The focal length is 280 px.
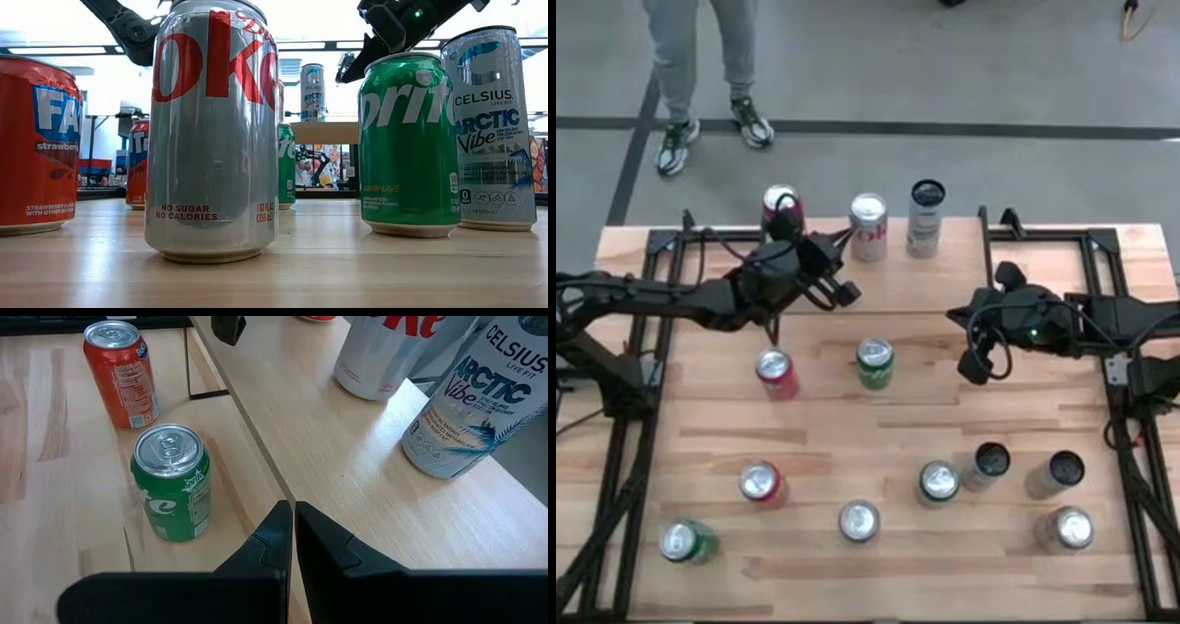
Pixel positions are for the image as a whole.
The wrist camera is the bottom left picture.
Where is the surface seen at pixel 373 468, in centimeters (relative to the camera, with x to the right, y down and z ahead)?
(7.9, 0.1, 21.7)

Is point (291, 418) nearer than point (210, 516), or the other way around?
point (291, 418)

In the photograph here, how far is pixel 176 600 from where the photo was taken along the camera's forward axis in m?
0.036

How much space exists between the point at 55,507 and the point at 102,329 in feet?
0.659

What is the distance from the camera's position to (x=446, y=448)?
19.5 centimetres

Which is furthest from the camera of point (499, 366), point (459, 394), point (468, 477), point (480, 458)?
point (468, 477)

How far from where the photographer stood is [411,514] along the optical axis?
19.5 cm

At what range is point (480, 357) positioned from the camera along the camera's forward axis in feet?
0.530

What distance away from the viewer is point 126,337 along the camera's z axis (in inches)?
11.82

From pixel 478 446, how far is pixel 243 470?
0.256m

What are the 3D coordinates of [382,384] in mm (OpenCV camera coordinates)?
(95, -71, 239)

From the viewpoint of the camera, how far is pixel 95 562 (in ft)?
0.895

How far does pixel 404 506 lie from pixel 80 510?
1.053ft

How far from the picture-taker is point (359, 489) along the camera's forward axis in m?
0.202

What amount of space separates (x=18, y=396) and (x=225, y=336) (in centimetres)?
35.5

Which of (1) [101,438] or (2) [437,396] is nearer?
(2) [437,396]

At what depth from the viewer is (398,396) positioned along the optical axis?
280mm

